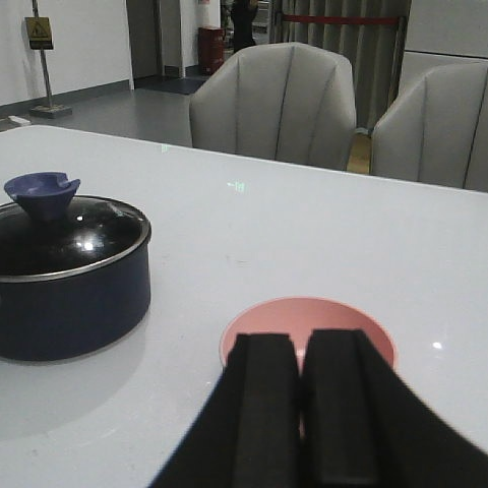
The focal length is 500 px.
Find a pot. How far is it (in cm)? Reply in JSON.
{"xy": [58, 268], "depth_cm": 40.4}
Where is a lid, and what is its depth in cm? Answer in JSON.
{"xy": [12, 246], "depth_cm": 43.3}
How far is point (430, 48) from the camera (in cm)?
241.3
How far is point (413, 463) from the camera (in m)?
0.069
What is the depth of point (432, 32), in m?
2.382
